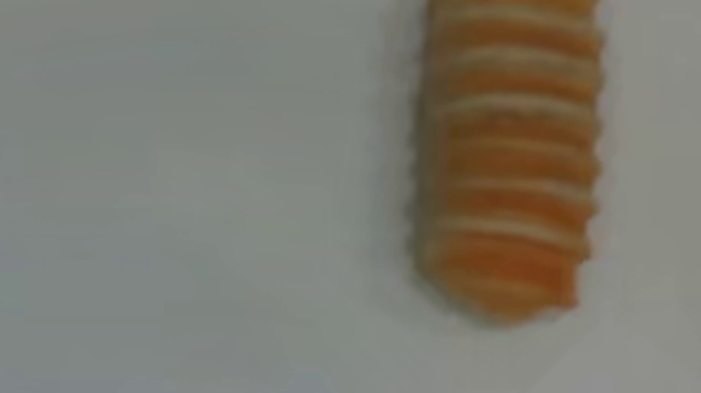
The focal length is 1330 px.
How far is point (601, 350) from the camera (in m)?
0.48
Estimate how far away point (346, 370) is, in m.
0.49
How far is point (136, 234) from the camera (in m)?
0.51
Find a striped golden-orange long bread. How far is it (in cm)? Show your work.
Location: (512, 121)
Edge pixels: (416, 124), (599, 129)
Size in pixels = sqrt((599 - 416)**2 + (129 - 124)**2) = 183 px
Actual size ~ 6.4 cm
Depth = focal length * actual size / size in pixels = 1330 * 6.4 / 183 = 46.5 cm
